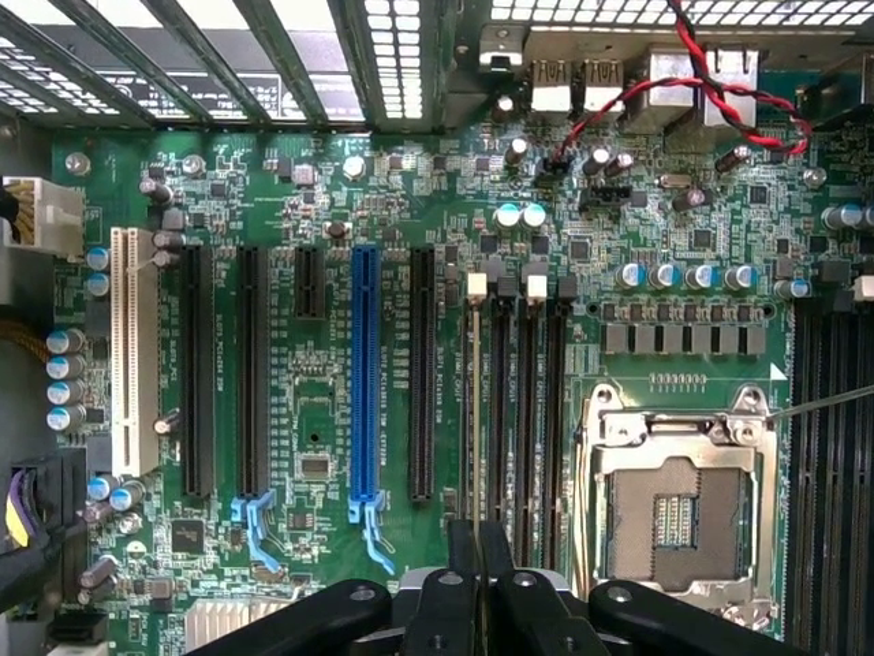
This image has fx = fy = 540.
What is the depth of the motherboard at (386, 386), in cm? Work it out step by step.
True size ≈ 26.6 cm
Edge pixels: (80, 395), (791, 376)
Size in the image = sqrt((791 - 80)^2 + (395 - 376)^2) = 711 px
Distance from the camera = focal length * true size / size in the image = 540 * 26.6 / 711 = 20.2 cm
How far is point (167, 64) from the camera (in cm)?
19.5
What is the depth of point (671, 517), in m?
0.20
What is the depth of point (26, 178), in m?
0.17
